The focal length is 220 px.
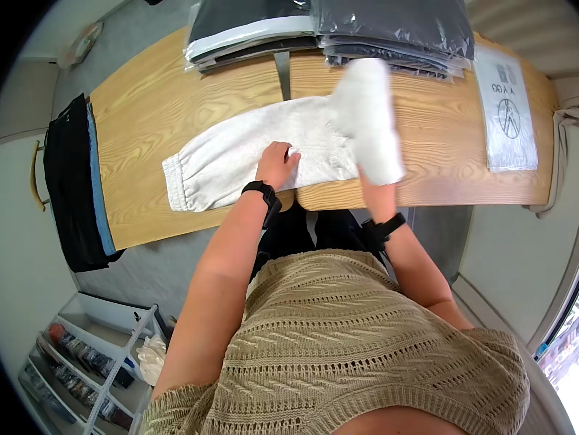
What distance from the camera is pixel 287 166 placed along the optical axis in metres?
0.45

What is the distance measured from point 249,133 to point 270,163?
100 millimetres

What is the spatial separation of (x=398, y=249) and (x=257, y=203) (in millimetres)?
254

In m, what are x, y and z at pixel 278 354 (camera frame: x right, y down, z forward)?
(-0.012, 0.120, 0.169)

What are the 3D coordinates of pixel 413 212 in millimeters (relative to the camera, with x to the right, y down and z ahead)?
(877, -43, 1410)

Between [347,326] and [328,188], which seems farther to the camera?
[328,188]

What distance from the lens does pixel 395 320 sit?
196mm

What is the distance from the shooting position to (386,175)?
11.32 inches

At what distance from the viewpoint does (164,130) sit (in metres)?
0.49

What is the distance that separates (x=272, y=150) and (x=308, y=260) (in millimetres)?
239

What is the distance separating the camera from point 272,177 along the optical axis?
417 mm

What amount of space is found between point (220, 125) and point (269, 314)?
1.329 feet

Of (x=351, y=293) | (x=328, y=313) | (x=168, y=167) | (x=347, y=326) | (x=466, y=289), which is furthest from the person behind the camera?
(x=466, y=289)

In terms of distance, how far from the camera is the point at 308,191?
512 mm

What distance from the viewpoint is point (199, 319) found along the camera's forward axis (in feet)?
0.70

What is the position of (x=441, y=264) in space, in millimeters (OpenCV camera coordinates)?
(1157, 355, 1393)

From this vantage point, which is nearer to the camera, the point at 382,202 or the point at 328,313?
the point at 328,313

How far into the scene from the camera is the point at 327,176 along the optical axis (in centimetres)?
47.9

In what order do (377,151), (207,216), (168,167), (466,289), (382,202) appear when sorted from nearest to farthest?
(377,151), (382,202), (168,167), (207,216), (466,289)

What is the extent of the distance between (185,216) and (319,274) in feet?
1.41

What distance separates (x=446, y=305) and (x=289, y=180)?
0.40 meters

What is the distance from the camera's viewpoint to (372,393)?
0.13m
